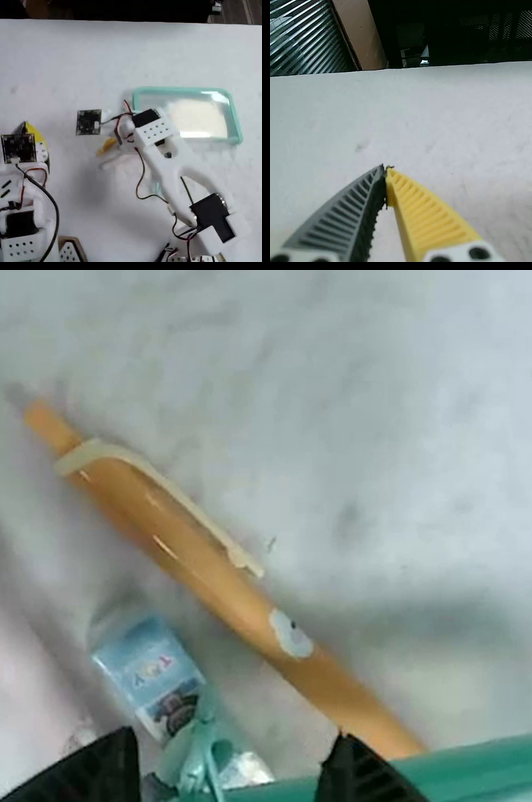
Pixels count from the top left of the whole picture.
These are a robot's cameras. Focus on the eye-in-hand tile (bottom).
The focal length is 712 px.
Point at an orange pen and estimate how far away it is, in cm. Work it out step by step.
Location: (209, 581)
Endpoints: (203, 603), (247, 553)
Size in pixels = √((247 - 203)² + (603 - 553)²) = 67 px
True size ≈ 1.5 cm
Distance from the camera = focal length · true size / size in pixels = 712 · 1.5 / 67 = 15.9 cm
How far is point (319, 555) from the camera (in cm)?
17.1
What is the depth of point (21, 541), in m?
0.153
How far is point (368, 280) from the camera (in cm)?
15.7
